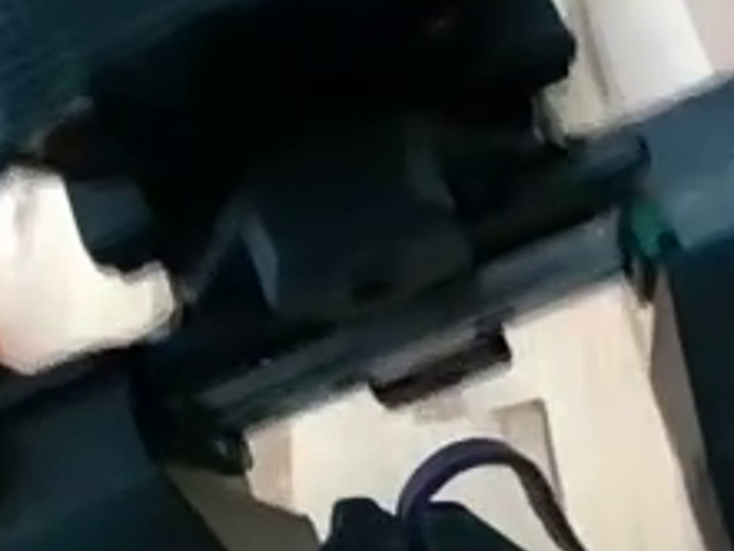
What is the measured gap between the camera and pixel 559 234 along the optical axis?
13.1cm

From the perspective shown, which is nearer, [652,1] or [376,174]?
[376,174]

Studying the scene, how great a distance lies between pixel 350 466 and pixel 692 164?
243 mm

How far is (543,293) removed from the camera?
0.136 m

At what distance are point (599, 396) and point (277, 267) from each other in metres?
0.247

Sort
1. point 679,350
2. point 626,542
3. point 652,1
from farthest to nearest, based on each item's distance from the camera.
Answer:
point 652,1 > point 626,542 > point 679,350

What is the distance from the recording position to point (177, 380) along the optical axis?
13.3 centimetres

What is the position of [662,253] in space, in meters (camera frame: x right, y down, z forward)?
(0.032, -0.002, 0.121)

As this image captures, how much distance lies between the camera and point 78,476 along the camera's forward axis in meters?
0.126

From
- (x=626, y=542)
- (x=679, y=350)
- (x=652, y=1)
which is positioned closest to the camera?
(x=679, y=350)

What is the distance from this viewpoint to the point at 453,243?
0.402ft

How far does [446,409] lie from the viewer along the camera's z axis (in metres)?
0.359

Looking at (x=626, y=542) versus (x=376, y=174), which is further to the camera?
(x=626, y=542)

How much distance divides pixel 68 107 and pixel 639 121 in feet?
0.261

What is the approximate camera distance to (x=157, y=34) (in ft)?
0.259

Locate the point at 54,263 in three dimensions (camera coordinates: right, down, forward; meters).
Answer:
(-0.136, -0.005, 0.464)

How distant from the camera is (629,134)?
0.443 ft

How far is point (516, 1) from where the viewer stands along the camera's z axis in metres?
0.119

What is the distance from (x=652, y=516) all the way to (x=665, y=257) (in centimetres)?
21.7

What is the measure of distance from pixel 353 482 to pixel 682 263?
0.250m

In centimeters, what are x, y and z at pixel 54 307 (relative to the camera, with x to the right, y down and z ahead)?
(-13.2, 1.4, 44.8)

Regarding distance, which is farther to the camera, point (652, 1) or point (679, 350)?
point (652, 1)

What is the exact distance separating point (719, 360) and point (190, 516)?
61 millimetres
